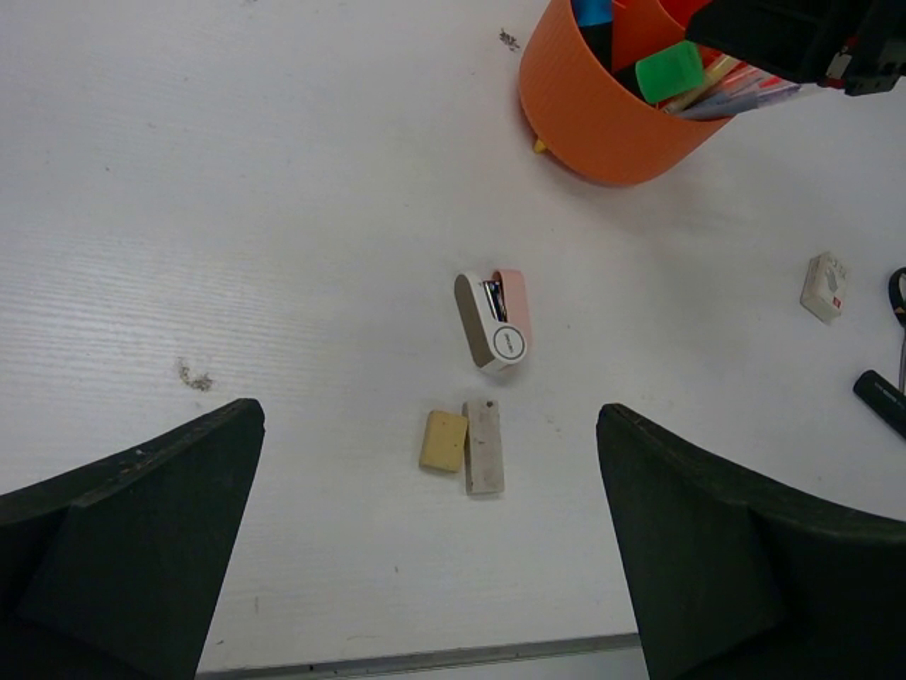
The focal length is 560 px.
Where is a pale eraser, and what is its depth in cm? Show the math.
Location: (826, 282)
Opposite edges: (806, 282), (844, 292)
Span in pixels = √((844 − 806)² + (292 − 282)²) = 39 px
Real span ≈ 3.5 cm
Depth = focal length × real span / span in pixels = 560 × 3.5 / 39 = 50.3 cm
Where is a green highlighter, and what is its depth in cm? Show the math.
Location: (671, 71)
Opposite edges: (629, 90), (700, 59)
Span in pixels = √((700 − 629)² + (90 − 59)²) = 77 px
Real span ≈ 4.5 cm
Depth = focal length × real span / span in pixels = 560 × 4.5 / 77 = 32.7 cm
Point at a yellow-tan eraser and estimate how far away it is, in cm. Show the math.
Location: (445, 431)
Opposite edges: (439, 470), (450, 414)
Span in pixels = √((450 − 439)² + (470 − 414)²) = 57 px
Real span ≈ 3.2 cm
Depth = focal length × real span / span in pixels = 560 × 3.2 / 57 = 31.4 cm
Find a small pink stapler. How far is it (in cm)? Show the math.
Location: (491, 305)
Opposite edges: (488, 281), (502, 368)
Span in pixels = √((502 − 488)² + (368 − 281)²) = 88 px
Real span ≈ 5.5 cm
Depth = focal length × real span / span in pixels = 560 × 5.5 / 88 = 35.0 cm
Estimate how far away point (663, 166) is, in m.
0.386
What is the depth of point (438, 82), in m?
0.404
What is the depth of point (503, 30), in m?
0.443
